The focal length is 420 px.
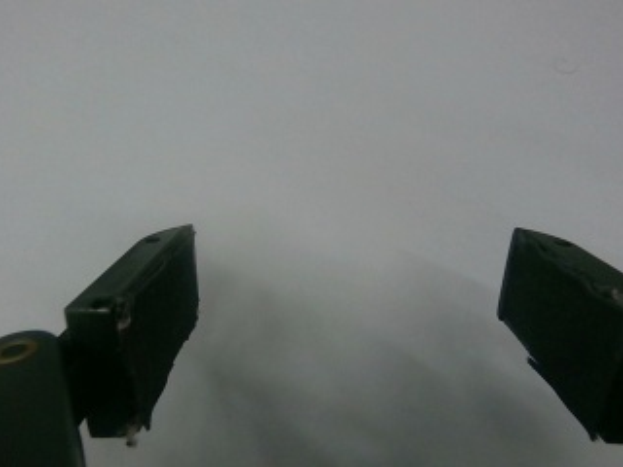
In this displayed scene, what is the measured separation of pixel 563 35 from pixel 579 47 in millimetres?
11

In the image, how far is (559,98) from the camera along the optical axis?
203mm

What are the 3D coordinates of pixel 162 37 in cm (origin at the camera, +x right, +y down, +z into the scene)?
(-7.4, -9.7, 20.8)

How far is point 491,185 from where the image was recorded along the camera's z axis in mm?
175

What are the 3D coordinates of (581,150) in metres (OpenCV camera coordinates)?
(0.119, -0.037, 0.187)

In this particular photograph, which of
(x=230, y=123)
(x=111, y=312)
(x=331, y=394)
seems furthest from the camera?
(x=230, y=123)

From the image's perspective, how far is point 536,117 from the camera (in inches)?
7.74

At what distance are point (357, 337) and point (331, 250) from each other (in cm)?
3.3

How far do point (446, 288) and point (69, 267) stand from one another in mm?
130

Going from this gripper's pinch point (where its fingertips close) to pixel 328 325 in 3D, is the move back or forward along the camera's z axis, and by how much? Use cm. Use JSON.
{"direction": "forward", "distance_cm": 2.9}

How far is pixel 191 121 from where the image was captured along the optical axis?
18.1 cm

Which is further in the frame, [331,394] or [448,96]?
[448,96]

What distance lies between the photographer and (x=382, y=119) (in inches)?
7.51

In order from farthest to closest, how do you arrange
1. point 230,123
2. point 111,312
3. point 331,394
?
point 230,123, point 331,394, point 111,312

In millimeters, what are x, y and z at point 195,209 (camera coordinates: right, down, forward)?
(-44, -9, 159)

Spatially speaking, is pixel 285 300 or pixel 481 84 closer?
pixel 285 300

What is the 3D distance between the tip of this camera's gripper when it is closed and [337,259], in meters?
0.041

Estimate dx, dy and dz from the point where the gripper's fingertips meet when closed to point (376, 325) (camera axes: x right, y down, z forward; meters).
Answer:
(0.014, 0.025, 0.030)

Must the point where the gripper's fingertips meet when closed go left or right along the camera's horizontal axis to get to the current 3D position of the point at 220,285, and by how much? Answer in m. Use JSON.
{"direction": "left", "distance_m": 0.039}

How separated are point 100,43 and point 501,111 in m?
0.194

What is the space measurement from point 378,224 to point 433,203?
2.5 cm

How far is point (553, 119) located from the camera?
0.196 meters

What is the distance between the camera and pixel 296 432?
4.87 inches

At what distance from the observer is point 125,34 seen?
207 mm

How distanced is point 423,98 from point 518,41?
0.072 meters

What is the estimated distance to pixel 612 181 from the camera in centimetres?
17.8
